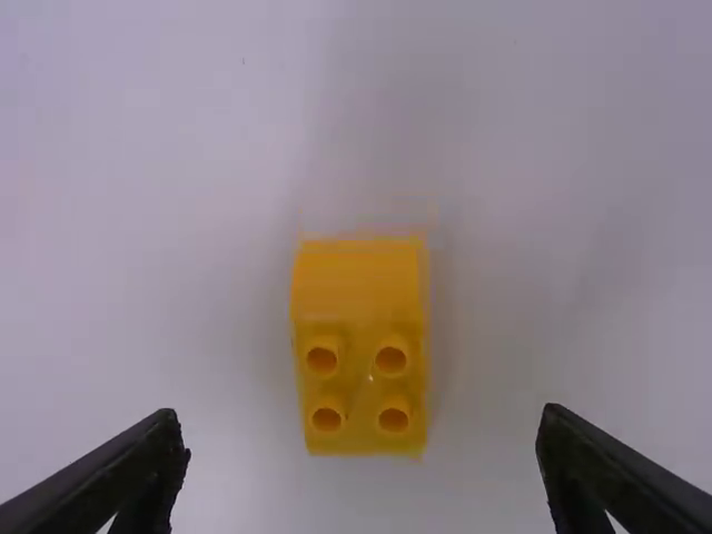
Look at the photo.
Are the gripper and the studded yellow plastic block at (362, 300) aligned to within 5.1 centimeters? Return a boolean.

true

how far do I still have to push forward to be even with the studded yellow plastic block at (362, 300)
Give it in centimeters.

Around 1.5 centimeters to go.

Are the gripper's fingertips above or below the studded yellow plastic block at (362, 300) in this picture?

In the picture, the gripper's fingertips are below the studded yellow plastic block at (362, 300).

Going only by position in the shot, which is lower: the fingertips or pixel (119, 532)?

Pixel (119, 532) is lower in the shot.

